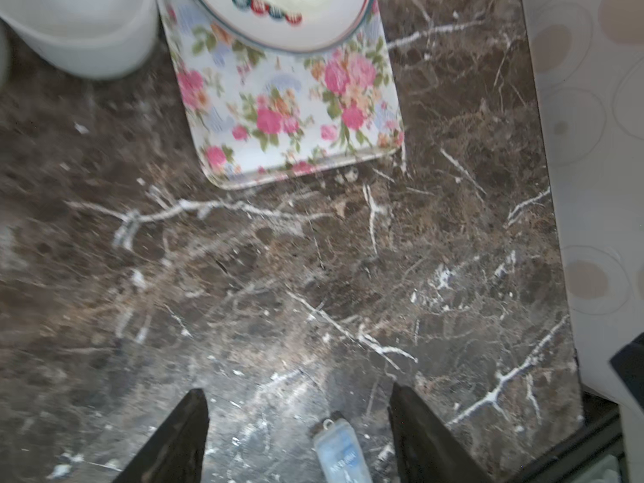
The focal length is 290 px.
Operator: In this image, is the case at <345, 461> over 0.2 m away from the camera? (yes/no)
Robot: yes
Operator: How far from the camera would you say the spot at <603, 275> is?
Robot: Around 0.468 m.
Operator: How far is the case at <345, 461> away from the spot at <380, 444>?
Robot: Straight line: 0.055 m.
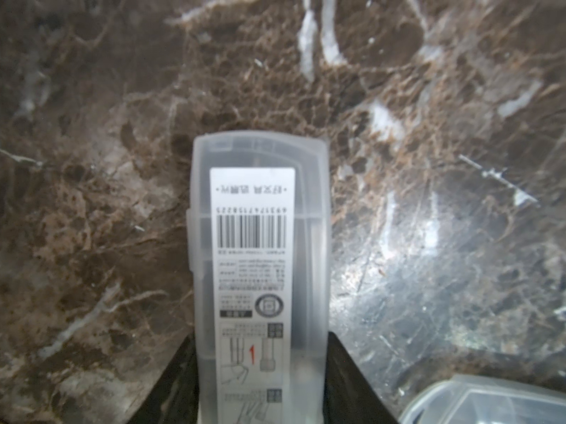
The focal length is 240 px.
Operator: In this image, is the compass set case at <259, 238> over 0.03 m away from the camera? (yes/no)
Robot: yes
Operator: How far from the camera would you say the spot at <83, 277> is?
Robot: Around 0.085 m.
Operator: How far is the compass set case at <259, 238> away from the spot at <384, 223>?
Robot: Straight line: 0.052 m.
